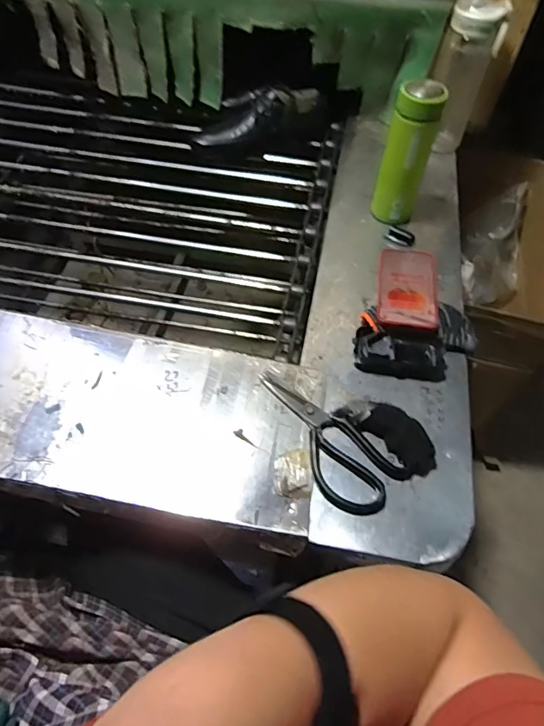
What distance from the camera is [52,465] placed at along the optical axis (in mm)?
517

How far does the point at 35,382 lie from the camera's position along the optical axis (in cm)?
56.6

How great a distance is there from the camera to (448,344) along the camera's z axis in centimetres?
62.2

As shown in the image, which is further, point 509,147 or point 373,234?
point 509,147

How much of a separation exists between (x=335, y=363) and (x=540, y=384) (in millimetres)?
993

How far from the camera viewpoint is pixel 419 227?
78.1cm

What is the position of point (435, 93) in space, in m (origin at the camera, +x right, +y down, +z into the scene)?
(0.210, -0.347, 0.622)

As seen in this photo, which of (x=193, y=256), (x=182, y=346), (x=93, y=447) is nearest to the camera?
(x=93, y=447)

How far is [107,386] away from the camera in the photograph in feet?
1.854

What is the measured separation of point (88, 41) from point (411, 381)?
0.869 m

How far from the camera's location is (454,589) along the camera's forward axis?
294mm

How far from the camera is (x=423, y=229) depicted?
77.9 centimetres

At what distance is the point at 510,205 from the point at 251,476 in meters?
0.891

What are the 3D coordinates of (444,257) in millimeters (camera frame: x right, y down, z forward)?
(263, -162, 739)

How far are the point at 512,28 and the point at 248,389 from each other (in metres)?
0.712

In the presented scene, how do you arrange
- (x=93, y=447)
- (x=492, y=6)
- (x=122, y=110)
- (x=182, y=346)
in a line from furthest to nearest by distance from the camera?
(x=122, y=110), (x=492, y=6), (x=182, y=346), (x=93, y=447)

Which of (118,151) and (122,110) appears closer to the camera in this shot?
(118,151)

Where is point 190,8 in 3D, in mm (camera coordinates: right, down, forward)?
(-140, -609, 824)

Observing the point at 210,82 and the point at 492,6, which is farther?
the point at 210,82

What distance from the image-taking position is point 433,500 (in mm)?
520

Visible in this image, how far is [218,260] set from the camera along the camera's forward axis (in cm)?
145.0

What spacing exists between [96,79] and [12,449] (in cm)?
80.0

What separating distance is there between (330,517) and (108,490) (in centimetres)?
23.5
